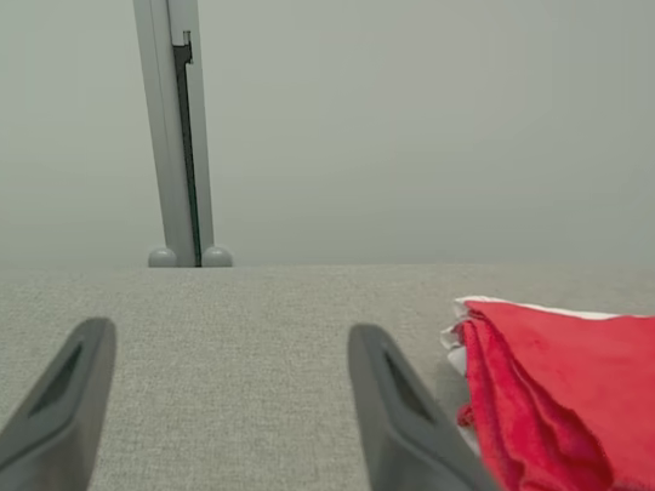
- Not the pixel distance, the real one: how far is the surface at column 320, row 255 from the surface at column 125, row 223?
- 9.9 inches
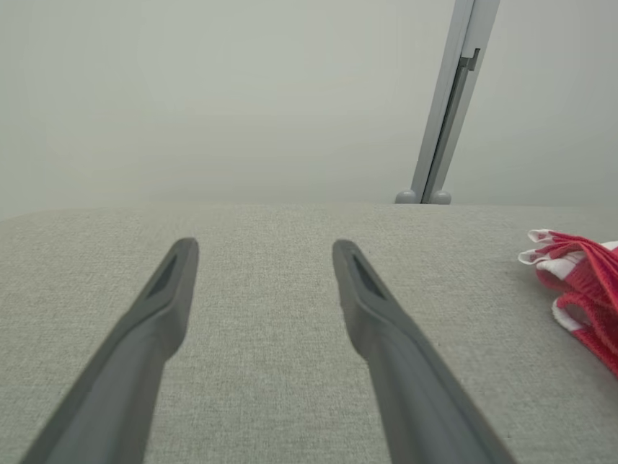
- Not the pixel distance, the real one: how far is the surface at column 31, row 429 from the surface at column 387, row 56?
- 25.0 inches
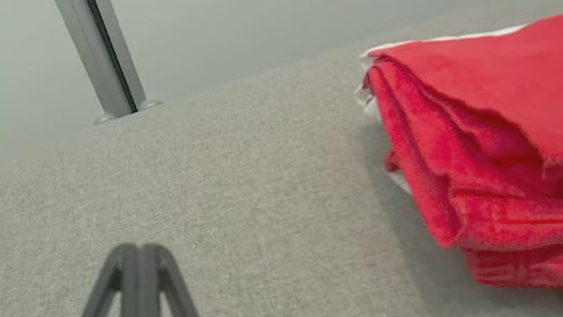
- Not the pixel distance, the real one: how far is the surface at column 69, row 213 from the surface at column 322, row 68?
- 8.6 inches
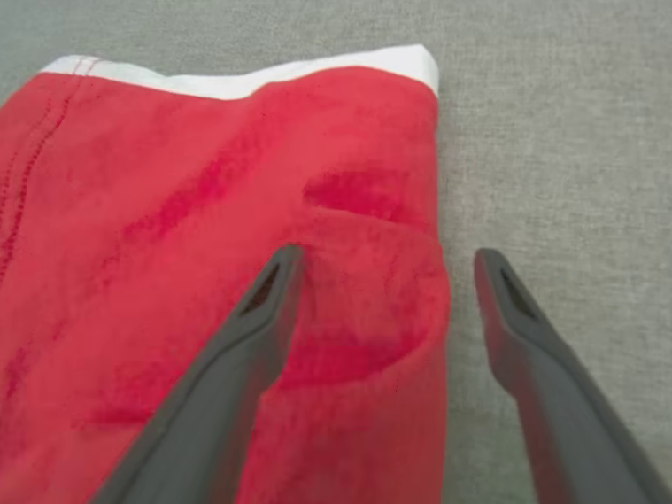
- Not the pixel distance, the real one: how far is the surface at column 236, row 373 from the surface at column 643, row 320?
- 4.3 inches
